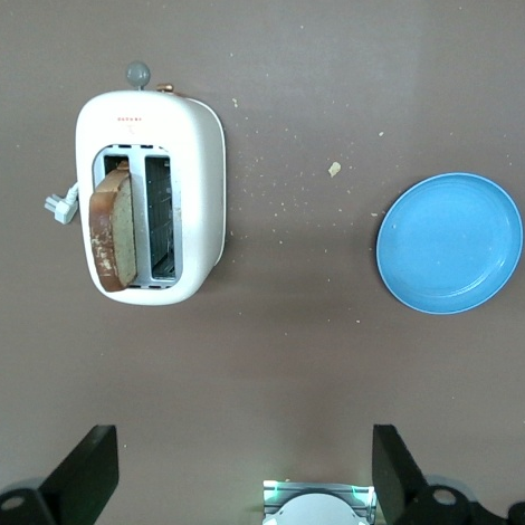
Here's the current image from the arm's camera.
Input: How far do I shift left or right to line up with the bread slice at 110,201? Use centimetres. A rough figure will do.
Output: 13 cm to the left
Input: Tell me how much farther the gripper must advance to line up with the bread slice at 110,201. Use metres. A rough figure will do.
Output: 0.22 m
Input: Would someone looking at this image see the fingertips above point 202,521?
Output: yes
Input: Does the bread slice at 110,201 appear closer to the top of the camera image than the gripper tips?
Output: yes
